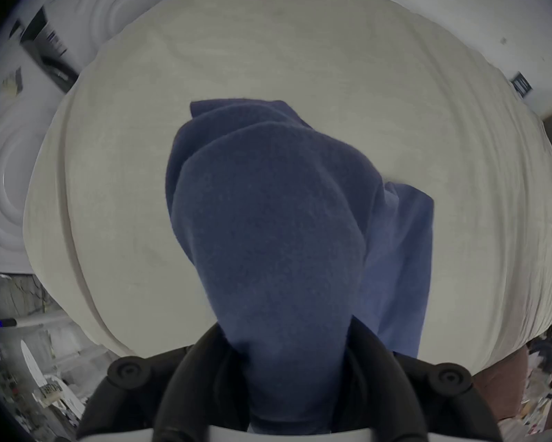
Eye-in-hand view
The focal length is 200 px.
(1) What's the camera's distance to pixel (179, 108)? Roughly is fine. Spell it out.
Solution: Two hundred six millimetres
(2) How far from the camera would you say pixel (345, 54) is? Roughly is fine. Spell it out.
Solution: Two hundred seventeen millimetres
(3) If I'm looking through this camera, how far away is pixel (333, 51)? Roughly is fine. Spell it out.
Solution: Two hundred seventeen millimetres
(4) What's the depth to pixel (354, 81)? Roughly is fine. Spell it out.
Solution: Two hundred fifteen millimetres
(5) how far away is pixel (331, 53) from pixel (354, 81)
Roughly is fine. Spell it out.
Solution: Sixty-four millimetres
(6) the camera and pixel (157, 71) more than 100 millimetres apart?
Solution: Yes
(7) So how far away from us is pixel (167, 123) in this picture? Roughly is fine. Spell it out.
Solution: Two hundred three millimetres
